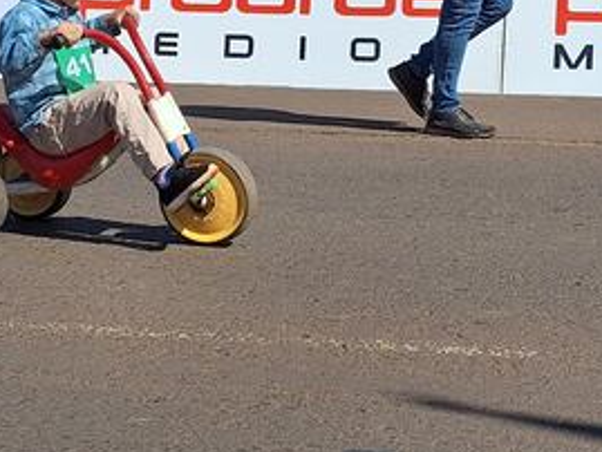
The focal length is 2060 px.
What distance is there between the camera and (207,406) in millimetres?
4731

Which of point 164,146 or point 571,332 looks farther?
point 164,146

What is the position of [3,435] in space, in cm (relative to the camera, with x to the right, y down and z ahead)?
(-64, 45, 444)

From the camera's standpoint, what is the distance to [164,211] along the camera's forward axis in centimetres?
688

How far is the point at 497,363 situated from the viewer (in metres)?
5.25

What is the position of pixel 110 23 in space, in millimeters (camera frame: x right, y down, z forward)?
(-618, -658, 6682)

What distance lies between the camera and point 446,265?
6685 mm

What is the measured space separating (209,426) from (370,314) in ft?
4.53

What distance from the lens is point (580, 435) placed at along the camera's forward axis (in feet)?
14.9

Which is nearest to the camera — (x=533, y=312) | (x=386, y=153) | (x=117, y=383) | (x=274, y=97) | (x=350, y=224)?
(x=117, y=383)

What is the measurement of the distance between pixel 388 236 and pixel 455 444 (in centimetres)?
285

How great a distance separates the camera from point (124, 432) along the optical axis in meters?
4.48

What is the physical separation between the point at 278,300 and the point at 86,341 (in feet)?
2.60

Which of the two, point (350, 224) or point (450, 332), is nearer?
point (450, 332)

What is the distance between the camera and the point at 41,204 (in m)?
7.30

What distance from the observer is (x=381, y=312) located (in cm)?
588

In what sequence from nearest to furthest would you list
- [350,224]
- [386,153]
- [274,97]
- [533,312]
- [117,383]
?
[117,383]
[533,312]
[350,224]
[386,153]
[274,97]

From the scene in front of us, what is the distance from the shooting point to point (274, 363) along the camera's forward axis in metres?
5.18

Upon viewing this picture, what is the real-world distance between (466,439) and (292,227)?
3.02 m

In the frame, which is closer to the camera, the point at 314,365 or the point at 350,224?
the point at 314,365

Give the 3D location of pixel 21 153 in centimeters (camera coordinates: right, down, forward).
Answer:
(-95, -25, 696)

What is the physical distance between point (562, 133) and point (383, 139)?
106 centimetres

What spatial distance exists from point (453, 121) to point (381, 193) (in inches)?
85.2
